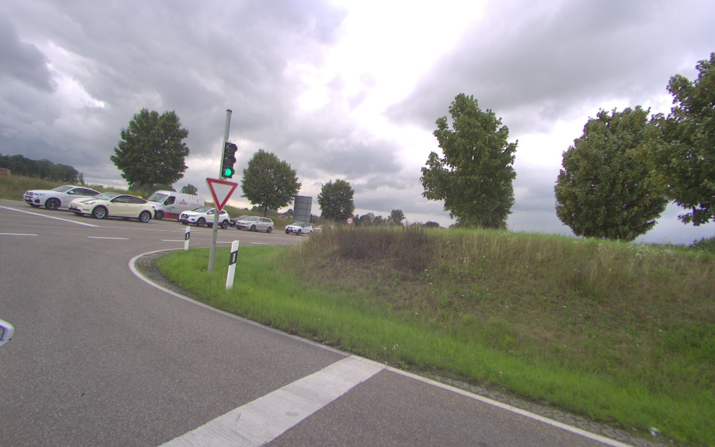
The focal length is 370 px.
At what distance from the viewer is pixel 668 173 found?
15801mm

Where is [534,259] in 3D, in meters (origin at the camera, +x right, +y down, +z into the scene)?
(3.92, 0.56, 8.22)

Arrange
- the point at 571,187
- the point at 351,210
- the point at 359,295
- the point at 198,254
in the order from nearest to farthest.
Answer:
the point at 359,295 < the point at 198,254 < the point at 571,187 < the point at 351,210

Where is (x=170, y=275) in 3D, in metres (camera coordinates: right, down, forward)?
(-4.11, 0.88, 8.02)

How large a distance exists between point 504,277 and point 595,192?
93.3 feet

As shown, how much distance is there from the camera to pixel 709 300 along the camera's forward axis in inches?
247

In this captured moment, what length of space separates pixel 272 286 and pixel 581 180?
30986 mm

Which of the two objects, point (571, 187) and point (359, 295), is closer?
point (359, 295)

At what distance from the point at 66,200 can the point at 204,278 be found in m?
21.8

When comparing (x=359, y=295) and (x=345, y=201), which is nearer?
(x=359, y=295)

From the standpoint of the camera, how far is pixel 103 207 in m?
21.3

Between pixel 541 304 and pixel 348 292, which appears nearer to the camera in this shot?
pixel 541 304

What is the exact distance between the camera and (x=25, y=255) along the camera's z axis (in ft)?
26.5

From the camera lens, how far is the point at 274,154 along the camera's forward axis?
2311 inches

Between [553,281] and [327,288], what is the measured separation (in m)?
4.98

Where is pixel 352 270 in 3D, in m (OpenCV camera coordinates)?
(-0.18, 0.95, 9.68)

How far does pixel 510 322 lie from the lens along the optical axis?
6706mm

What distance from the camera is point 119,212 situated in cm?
2214

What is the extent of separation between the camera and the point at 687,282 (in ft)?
21.9

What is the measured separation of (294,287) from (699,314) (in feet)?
25.0

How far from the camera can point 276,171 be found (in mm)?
55879

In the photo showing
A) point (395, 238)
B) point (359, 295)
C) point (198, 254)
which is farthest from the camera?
point (198, 254)

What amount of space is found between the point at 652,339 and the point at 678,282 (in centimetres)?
156
